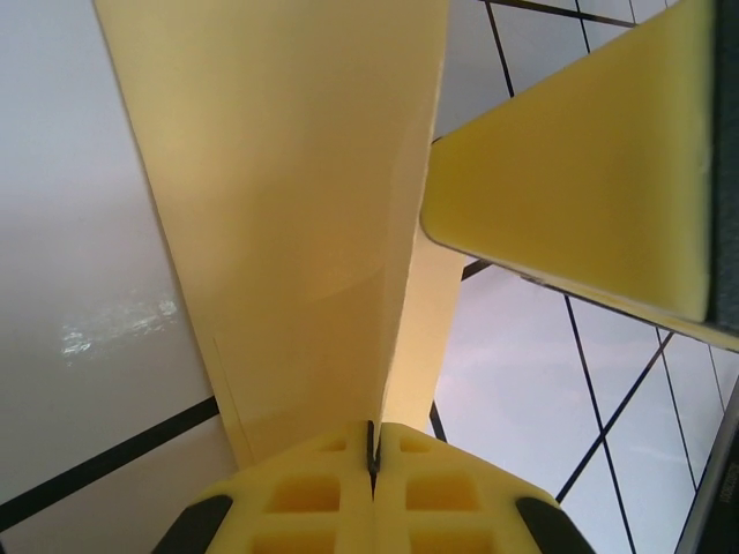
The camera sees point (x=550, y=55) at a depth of 0.221 metres.
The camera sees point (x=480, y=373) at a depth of 0.157 metres.
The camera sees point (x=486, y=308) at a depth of 0.163 metres.
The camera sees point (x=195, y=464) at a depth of 0.092 metres.
